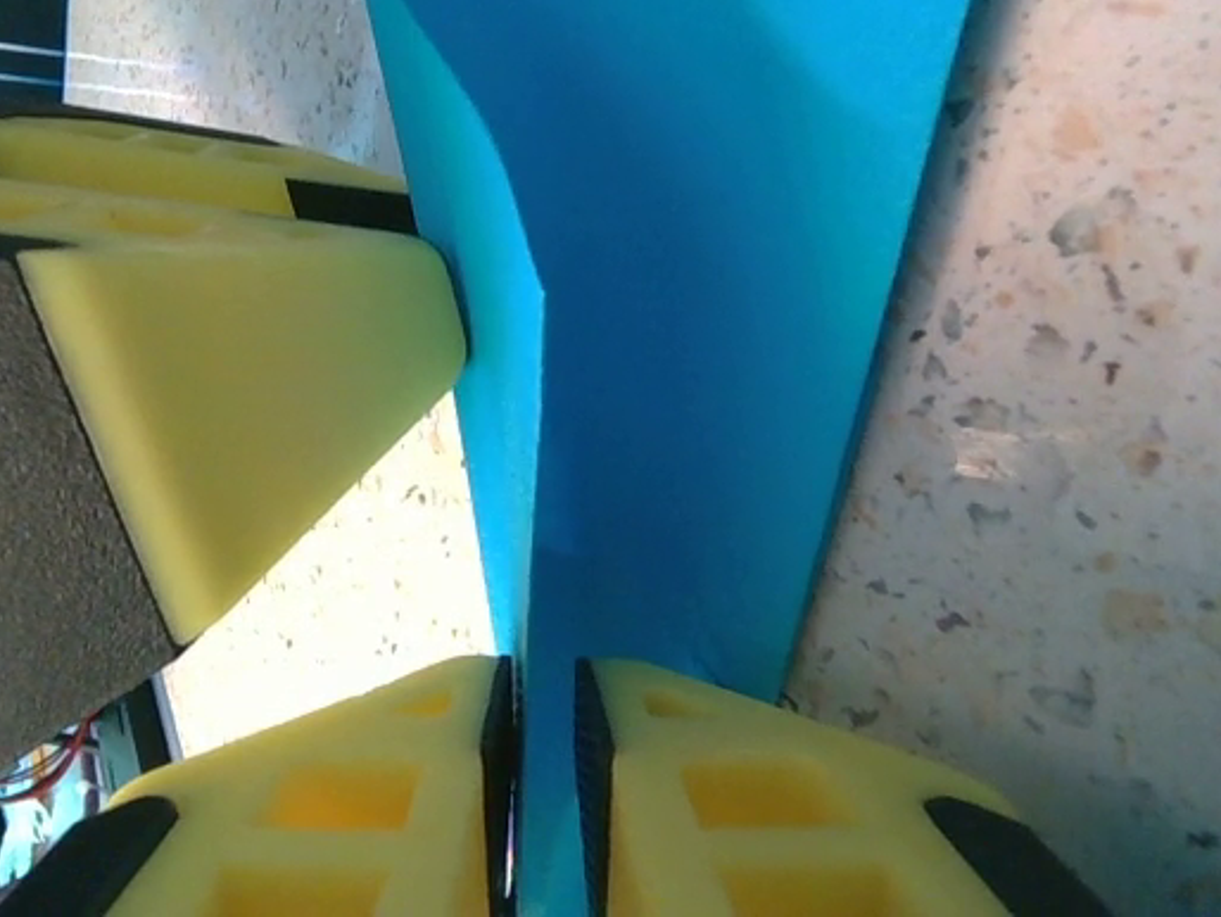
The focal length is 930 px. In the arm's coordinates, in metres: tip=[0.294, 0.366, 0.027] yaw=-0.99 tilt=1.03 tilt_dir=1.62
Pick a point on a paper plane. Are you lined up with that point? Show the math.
Paper plane: pixel (718, 134)
Going straight down, the gripper lands at: (647, 673)
Offset right in the image ≈ 0.014 m
Offset up in the image ≈ 0.056 m
Image right, in the arm's axes = (cos(yaw), sin(yaw)) = (cos(-0.99), sin(-0.99)) = (0.549, -0.836)
Image up, in the arm's axes = (-sin(yaw), cos(yaw)) = (0.836, 0.549)
Move = offset right · image right + offset up · image up = 0.014 · (0.549, -0.836) + 0.056 · (0.836, 0.549) = (0.055, 0.019) m
New position = tip + move = (0.294, 0.366) + (0.055, 0.019) = (0.349, 0.385) m
Length of the move = √(0.055² + 0.019²) = 0.058 m
Lined up (within 0.02 m)? 0.058 ≥ 0.02, so no
